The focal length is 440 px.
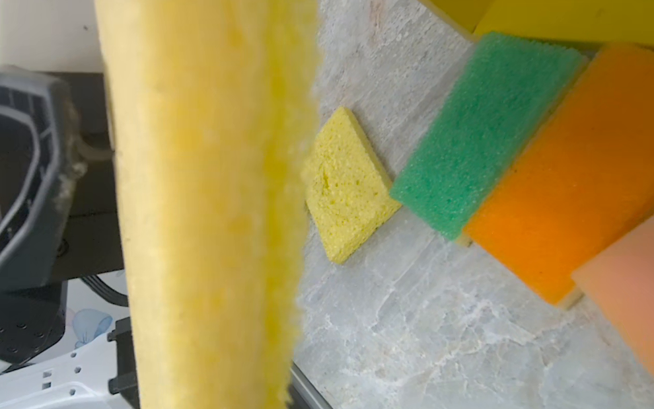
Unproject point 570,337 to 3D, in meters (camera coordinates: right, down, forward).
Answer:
(0.127, 0.070, 0.267)

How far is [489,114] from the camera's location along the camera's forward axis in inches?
12.65

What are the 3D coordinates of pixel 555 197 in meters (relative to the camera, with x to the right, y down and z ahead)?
(0.118, -0.001, 0.276)

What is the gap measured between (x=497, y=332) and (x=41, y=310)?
0.274 meters

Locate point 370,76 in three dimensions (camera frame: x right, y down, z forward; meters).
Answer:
(0.033, -0.107, 0.450)

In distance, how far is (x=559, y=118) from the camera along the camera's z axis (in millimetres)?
289

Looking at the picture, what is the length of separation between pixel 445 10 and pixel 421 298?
7.27 inches

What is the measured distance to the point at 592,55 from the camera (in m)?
0.302

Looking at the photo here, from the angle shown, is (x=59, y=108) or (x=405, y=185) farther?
(x=405, y=185)

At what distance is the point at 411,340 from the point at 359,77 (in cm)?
24.2

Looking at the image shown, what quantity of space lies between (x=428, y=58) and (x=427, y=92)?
0.095 feet

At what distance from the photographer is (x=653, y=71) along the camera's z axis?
0.866 ft

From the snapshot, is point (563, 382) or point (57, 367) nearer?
point (563, 382)

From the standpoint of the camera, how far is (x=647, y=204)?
25.0cm

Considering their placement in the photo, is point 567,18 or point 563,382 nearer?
point 563,382

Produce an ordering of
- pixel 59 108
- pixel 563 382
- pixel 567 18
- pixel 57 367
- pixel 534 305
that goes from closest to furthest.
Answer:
pixel 59 108 < pixel 563 382 < pixel 534 305 < pixel 567 18 < pixel 57 367

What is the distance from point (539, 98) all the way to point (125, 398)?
1.156 ft

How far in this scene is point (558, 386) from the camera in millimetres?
263

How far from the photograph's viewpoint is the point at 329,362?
38.1cm

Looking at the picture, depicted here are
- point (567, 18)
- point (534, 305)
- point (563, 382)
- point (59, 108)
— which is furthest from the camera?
point (567, 18)

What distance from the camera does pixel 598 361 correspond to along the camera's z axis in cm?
25.5

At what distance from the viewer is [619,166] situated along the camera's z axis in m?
0.260

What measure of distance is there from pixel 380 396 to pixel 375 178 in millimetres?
162
